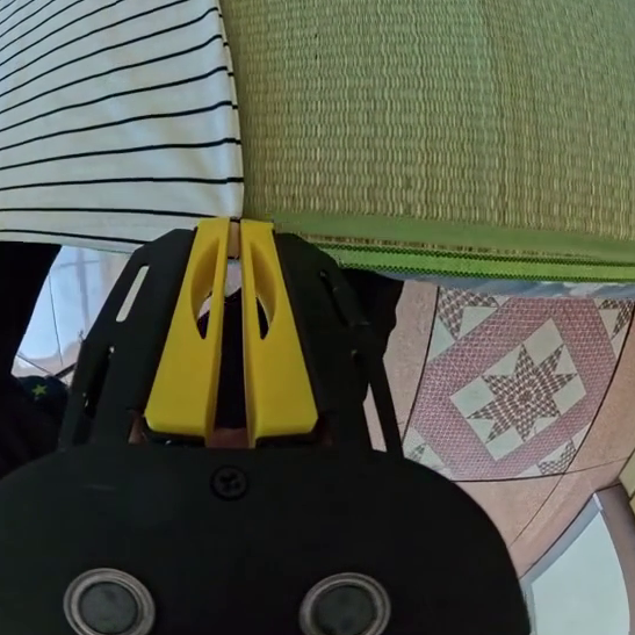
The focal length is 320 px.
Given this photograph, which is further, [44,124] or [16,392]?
[16,392]

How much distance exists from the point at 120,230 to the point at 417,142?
0.676ft

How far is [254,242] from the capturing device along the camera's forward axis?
101 mm

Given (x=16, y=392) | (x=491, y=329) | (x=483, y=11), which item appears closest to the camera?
(x=483, y=11)

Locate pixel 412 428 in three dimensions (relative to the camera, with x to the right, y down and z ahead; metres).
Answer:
(0.278, 0.320, 0.925)

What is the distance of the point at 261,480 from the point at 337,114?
0.618 ft

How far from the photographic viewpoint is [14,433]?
10.54 inches

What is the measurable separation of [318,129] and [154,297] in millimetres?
151

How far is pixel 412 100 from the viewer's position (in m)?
0.16

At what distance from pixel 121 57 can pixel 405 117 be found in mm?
211

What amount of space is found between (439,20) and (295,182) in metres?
0.14

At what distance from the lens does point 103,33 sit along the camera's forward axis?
0.487 feet

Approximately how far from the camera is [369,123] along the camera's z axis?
0.557 feet

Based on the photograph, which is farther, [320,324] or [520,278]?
[520,278]

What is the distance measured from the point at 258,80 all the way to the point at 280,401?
193 millimetres

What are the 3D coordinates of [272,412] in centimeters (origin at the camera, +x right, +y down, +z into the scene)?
(-0.9, 2.0, 6.8)

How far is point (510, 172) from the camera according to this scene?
0.17m

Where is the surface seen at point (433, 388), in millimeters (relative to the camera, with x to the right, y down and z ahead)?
(312, 195, 870)

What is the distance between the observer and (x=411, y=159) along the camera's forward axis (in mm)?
174

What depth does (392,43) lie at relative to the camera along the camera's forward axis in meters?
0.15

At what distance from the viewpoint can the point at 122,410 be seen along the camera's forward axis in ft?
0.19

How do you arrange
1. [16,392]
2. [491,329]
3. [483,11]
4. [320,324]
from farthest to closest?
[491,329], [16,392], [483,11], [320,324]

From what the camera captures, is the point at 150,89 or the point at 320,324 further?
the point at 150,89
